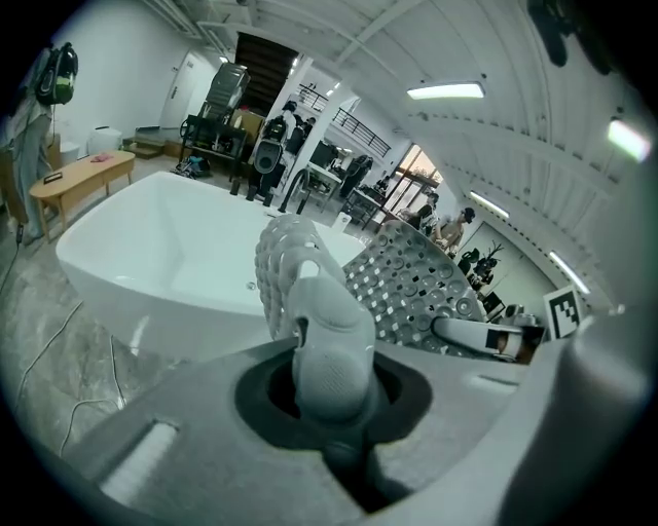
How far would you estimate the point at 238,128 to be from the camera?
5.312ft

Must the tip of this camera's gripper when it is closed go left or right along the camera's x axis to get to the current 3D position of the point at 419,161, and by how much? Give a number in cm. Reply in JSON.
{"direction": "right", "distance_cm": 322.0}

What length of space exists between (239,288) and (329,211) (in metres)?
3.105

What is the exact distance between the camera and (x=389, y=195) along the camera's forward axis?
5442 mm

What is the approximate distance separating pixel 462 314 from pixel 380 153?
665.2cm

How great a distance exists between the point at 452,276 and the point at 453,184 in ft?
16.849

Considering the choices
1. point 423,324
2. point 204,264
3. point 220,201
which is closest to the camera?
point 423,324

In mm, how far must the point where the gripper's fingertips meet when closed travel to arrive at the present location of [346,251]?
846

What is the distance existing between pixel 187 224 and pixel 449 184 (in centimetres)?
534.3

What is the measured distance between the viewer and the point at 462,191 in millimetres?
3487

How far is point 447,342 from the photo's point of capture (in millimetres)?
140

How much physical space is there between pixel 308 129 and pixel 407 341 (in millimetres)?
3535

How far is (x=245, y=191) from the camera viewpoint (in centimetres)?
200.7

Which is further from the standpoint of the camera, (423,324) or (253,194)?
(253,194)

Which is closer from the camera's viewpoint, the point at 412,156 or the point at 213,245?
the point at 213,245

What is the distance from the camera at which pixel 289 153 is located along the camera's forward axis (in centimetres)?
214.6

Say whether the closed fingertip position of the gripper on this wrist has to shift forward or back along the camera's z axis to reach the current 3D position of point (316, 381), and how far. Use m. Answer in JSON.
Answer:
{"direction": "back", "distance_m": 0.048}

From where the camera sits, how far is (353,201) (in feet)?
10.752

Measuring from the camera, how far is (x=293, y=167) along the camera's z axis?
246.6 cm

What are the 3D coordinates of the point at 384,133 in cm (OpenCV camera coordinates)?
(212.1, -468.9, 464.9)

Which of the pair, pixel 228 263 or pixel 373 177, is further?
pixel 373 177

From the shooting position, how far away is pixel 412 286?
0.657 feet

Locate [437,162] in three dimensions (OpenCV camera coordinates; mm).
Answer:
(2761, -2406, 3031)

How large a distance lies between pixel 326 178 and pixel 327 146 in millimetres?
678

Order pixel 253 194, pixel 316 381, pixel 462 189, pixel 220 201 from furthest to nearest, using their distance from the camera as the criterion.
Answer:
1. pixel 462 189
2. pixel 253 194
3. pixel 220 201
4. pixel 316 381

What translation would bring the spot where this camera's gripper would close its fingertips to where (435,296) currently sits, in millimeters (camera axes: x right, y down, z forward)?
(133, -4, 66)

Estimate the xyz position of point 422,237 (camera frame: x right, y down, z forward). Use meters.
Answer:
(0.145, -0.032, 0.214)
